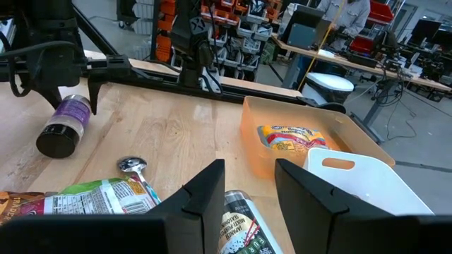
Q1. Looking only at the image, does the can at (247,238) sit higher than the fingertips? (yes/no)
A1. No.

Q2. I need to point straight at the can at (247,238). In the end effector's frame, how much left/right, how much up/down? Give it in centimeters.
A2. It's 0.9 cm to the right and 12.1 cm down in the gripper's frame.

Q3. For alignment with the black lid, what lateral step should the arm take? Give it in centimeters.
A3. That's 23.7 cm to the left.

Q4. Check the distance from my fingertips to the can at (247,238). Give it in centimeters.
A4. 14.1 cm in a straight line.

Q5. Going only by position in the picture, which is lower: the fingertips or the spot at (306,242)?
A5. In the picture, the spot at (306,242) appears lower than the fingertips.

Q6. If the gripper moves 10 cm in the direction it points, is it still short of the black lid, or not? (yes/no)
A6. Yes.

